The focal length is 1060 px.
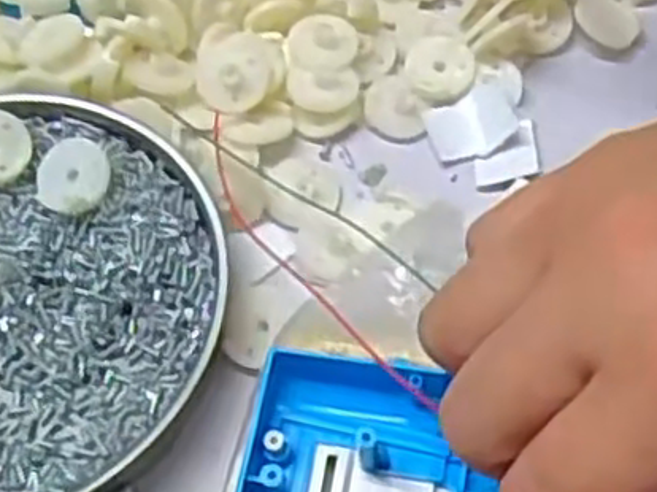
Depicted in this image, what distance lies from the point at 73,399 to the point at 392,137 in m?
0.13

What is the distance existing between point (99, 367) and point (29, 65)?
0.10 meters

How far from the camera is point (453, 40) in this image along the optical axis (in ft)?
1.16

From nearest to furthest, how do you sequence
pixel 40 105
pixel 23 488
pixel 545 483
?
1. pixel 545 483
2. pixel 23 488
3. pixel 40 105

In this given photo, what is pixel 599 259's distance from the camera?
186mm

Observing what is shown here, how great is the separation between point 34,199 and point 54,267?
2.2 centimetres

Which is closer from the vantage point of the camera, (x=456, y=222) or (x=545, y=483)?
(x=545, y=483)

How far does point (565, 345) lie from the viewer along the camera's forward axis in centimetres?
18.8

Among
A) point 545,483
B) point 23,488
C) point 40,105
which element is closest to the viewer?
point 545,483

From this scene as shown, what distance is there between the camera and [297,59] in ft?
1.15

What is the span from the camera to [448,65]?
350mm

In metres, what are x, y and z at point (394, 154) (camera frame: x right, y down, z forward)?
(0.021, -0.030, 0.342)

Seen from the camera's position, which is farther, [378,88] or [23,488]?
[378,88]

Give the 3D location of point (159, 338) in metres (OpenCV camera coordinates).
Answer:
(-0.048, 0.027, 0.309)

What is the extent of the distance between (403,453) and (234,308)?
78 millimetres

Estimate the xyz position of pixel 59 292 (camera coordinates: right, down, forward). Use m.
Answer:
(-0.079, 0.014, 0.319)

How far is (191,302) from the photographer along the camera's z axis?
0.31 metres

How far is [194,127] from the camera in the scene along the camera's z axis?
0.34m

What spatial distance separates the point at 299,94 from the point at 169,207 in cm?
6.0

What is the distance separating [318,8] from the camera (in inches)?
14.04

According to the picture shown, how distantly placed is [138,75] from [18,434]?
4.67 inches

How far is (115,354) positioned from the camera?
310 mm

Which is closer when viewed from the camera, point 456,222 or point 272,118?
point 456,222
